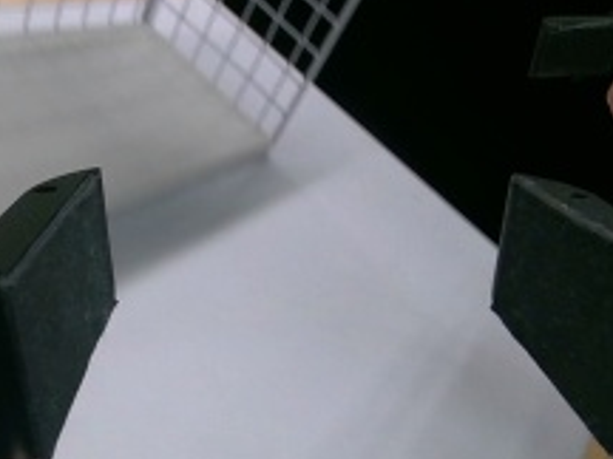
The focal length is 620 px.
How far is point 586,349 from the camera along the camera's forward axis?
0.09m

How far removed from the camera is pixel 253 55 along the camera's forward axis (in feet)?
1.80

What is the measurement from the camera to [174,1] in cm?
54.9

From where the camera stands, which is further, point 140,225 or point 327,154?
point 327,154

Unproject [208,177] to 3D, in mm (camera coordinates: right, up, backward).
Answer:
(-67, 35, -411)

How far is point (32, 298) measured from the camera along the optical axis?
76mm

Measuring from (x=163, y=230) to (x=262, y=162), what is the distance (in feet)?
0.41

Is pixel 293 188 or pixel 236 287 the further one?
pixel 293 188

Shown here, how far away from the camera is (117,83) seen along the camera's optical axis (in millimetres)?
420

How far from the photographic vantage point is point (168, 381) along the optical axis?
29.6cm

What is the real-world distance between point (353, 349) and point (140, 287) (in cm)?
13.3

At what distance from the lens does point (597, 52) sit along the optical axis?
0.27 m

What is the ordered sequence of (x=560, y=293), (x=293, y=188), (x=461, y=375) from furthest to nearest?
1. (x=293, y=188)
2. (x=461, y=375)
3. (x=560, y=293)

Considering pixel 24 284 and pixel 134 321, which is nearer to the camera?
pixel 24 284

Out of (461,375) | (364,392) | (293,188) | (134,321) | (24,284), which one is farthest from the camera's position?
(293,188)

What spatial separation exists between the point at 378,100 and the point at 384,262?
26.7 cm

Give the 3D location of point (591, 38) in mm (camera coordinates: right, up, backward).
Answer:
(117, 79, -262)

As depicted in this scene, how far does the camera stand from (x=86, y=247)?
0.10 meters

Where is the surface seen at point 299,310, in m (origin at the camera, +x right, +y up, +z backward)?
(-0.005, -0.049, -0.374)

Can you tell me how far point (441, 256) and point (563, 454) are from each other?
0.535 feet

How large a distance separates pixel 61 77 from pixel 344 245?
0.22 meters

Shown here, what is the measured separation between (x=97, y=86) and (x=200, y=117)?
0.07 m

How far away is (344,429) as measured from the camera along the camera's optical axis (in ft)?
1.08
